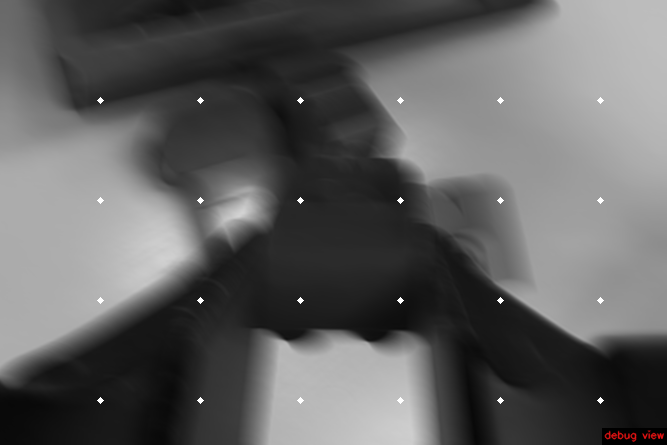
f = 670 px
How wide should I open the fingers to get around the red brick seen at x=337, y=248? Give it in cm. Looks like 3.1 cm.
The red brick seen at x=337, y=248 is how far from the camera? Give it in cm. It's 12.3 cm away.
